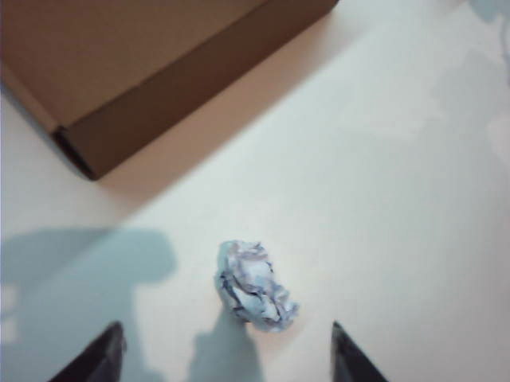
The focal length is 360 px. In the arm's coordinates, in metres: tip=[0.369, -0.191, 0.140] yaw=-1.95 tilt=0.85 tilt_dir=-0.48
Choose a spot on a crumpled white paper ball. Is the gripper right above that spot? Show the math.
Crumpled white paper ball: pixel (255, 284)
Spot straight below the gripper: (218, 326)
Gap right in the picture ≈ 0.017 m
Gap up in the picture ≈ 0.021 m
Picture right, in the arm's axes = (cos(yaw), sin(yaw)) = (cos(-1.95), sin(-1.95)) = (-0.370, -0.929)
Picture up, in the arm's axes = (-sin(yaw), cos(yaw)) = (0.929, -0.370)
Move = gap right · picture right + gap up · picture up = 0.017 · (-0.370, -0.929) + 0.021 · (0.929, -0.370) = (0.013, -0.024) m
New position = tip + move = (0.369, -0.191) + (0.013, -0.024) = (0.382, -0.215) m
Distance to move = √(0.013² + (-0.024)²) = 0.027 m
Lined up (within 0.02 m)? 0.027 ≥ 0.02, so no
